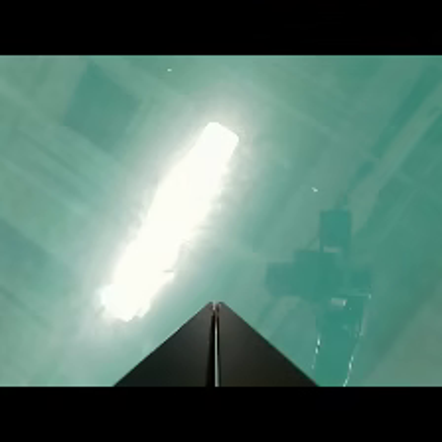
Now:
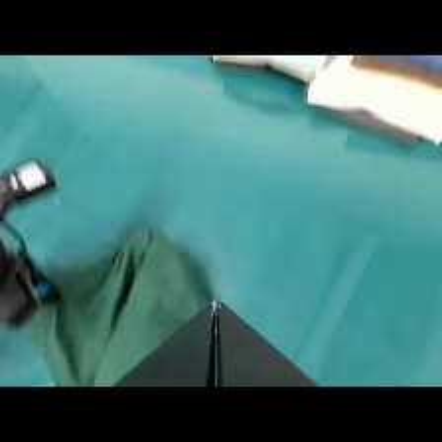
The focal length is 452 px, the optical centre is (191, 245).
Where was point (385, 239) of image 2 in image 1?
out of view
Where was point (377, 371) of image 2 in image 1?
out of view
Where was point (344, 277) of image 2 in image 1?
out of view
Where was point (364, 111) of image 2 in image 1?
out of view
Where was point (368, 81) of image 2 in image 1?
out of view
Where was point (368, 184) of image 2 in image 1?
out of view
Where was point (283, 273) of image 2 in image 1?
out of view
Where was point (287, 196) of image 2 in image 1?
out of view
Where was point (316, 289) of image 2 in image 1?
out of view
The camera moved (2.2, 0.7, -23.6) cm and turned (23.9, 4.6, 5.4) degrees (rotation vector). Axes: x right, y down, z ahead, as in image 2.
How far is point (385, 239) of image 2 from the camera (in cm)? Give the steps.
In image 1: out of view, so can't triangulate
Depth by eye ≈ 50.8 cm
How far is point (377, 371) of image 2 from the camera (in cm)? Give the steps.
In image 1: out of view, so can't triangulate
Depth by eye ≈ 47.0 cm
